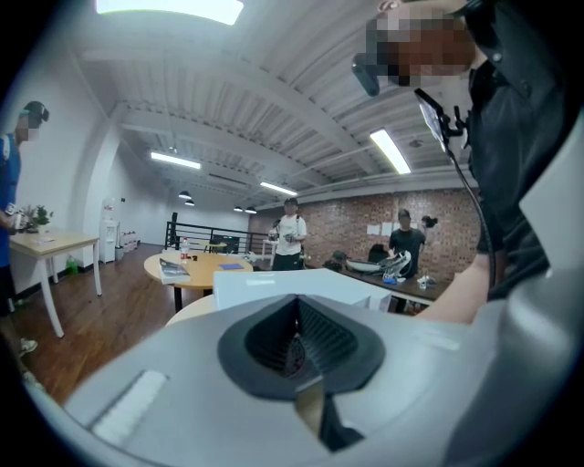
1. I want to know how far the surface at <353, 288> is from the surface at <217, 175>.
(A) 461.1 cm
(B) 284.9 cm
A
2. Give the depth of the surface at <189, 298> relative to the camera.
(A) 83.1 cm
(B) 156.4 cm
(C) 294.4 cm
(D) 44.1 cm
B
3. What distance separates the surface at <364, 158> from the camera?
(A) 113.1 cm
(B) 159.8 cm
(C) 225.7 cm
C
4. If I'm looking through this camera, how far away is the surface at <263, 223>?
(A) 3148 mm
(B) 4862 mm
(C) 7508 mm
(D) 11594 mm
B
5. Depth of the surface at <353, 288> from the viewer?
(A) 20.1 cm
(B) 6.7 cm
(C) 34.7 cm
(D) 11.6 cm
C
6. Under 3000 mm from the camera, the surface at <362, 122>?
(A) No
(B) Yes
B
